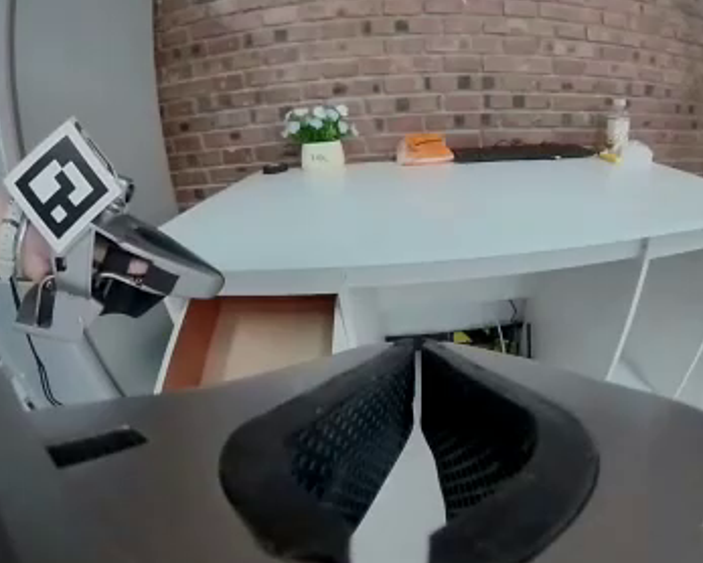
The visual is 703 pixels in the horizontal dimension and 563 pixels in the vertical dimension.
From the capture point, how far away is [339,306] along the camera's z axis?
0.50 metres

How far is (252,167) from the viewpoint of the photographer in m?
0.95

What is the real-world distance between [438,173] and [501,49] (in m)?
0.46

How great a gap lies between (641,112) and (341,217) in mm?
1124

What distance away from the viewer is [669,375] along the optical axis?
2.025 feet

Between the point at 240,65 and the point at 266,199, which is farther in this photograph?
the point at 240,65

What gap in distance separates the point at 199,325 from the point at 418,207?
0.46 m

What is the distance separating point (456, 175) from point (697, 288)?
2.299ft

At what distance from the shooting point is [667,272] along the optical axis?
1.905 feet

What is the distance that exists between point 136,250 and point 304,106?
2.571 feet

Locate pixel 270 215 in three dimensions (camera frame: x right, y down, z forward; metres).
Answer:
(-0.147, -0.112, 0.547)

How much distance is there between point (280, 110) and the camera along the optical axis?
0.85 meters

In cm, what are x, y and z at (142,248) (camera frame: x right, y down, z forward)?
(-16.5, -1.8, 23.0)

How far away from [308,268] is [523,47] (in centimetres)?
90.0

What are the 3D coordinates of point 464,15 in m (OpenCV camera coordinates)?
(0.297, -0.750, 0.618)

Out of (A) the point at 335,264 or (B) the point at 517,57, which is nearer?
(A) the point at 335,264

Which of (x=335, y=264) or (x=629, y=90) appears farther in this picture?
(x=629, y=90)

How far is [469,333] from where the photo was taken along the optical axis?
1.15 meters

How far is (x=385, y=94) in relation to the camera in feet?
2.56

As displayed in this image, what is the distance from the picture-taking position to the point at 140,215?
0.82 metres

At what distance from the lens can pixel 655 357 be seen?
673 mm
